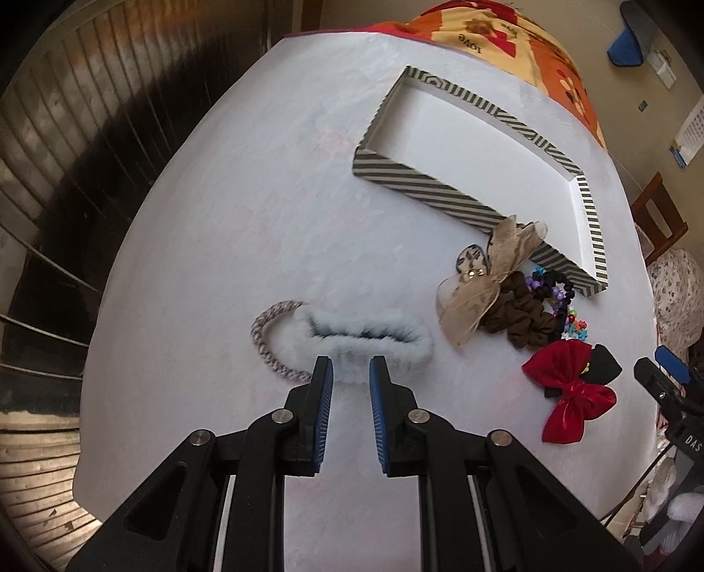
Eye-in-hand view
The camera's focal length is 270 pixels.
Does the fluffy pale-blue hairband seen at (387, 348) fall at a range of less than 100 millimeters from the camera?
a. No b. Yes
a
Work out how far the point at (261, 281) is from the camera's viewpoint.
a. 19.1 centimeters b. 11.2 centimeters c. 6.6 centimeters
a
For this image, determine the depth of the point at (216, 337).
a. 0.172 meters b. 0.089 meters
a
